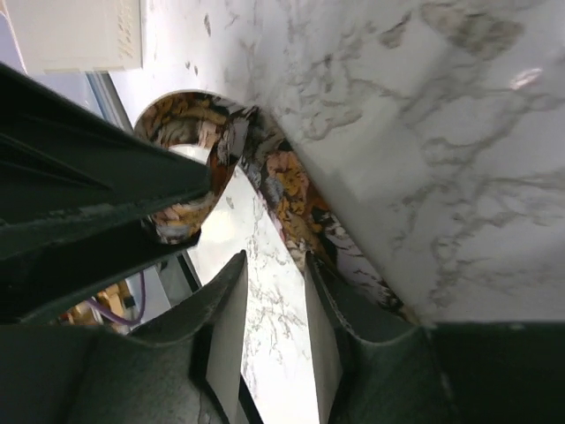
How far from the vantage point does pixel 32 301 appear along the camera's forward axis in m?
0.126

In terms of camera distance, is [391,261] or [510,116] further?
[391,261]

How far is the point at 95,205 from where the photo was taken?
10.7 cm

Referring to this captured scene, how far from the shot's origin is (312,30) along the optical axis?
0.126 metres

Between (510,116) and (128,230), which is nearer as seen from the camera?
(510,116)

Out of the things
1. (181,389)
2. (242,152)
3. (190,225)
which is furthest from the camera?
(242,152)

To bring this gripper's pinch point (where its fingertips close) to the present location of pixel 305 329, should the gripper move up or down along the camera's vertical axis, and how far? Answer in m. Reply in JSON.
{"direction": "down", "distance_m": 0.043}

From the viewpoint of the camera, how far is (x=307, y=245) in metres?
0.153

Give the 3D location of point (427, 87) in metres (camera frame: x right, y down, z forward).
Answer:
(0.041, -0.035, 0.095)

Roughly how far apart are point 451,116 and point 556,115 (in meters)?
0.024

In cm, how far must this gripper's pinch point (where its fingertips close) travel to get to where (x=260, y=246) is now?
5.9

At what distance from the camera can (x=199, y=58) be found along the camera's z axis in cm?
21.0

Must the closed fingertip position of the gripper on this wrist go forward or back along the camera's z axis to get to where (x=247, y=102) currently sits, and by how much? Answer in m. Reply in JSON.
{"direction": "forward", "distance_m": 0.027}

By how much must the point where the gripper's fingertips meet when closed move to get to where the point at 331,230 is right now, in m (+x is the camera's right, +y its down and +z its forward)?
(0.022, -0.013, -0.008)

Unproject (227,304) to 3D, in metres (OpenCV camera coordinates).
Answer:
(-0.016, 0.027, 0.103)

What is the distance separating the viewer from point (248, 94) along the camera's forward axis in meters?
0.173

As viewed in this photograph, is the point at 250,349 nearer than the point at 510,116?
No

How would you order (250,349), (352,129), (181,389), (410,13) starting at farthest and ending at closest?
(250,349) → (352,129) → (410,13) → (181,389)

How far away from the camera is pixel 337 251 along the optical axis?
140 mm

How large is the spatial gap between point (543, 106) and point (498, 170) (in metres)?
0.017

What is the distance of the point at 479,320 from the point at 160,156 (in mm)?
118

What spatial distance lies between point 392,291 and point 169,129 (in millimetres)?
112

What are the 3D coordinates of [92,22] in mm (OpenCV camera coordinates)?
(-147, -148, 265)

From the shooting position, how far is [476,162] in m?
0.090

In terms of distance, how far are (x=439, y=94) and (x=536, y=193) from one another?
0.115ft

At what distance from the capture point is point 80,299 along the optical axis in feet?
0.440

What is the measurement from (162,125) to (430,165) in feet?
0.353
